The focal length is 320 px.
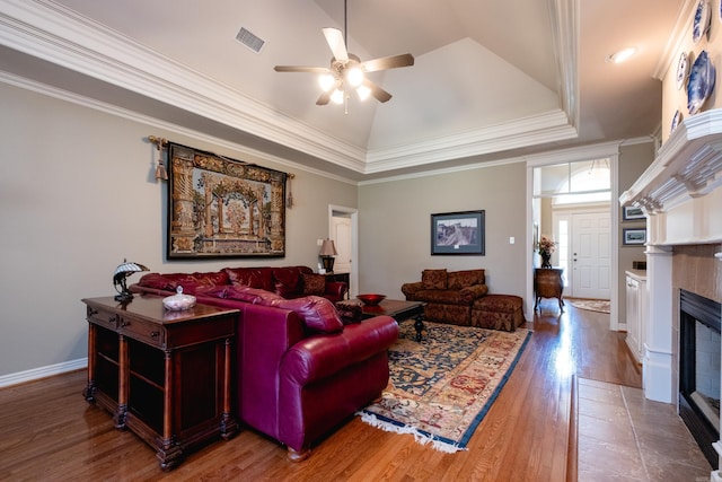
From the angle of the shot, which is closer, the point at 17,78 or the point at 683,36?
the point at 683,36

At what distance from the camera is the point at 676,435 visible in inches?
79.3

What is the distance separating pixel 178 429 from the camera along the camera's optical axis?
182cm

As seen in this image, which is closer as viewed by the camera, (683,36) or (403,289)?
(683,36)

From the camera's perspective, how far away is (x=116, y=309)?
6.97ft

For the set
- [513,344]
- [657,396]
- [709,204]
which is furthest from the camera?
[513,344]

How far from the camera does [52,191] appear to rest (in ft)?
10.3

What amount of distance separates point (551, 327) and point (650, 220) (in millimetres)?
2617

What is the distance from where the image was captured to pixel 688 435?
6.59ft

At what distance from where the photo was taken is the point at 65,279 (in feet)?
10.6

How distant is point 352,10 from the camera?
380cm

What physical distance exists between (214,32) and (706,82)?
4114 mm

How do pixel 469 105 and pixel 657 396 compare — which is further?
pixel 469 105

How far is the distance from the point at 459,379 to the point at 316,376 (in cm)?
174

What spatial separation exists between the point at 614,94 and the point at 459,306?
3261 mm

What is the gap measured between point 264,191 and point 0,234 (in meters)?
2.93

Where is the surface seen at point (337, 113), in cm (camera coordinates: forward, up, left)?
(523, 211, 38)

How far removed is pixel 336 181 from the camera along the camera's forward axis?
22.0 ft

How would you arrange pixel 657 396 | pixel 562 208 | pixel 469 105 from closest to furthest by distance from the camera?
pixel 657 396 < pixel 469 105 < pixel 562 208

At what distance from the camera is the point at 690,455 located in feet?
5.94

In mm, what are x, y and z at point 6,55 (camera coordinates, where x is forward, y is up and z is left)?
(2684, 1568, 3006)

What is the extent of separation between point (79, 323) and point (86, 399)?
1.10m

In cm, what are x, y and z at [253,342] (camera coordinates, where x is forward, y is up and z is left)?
(200, -64, 68)
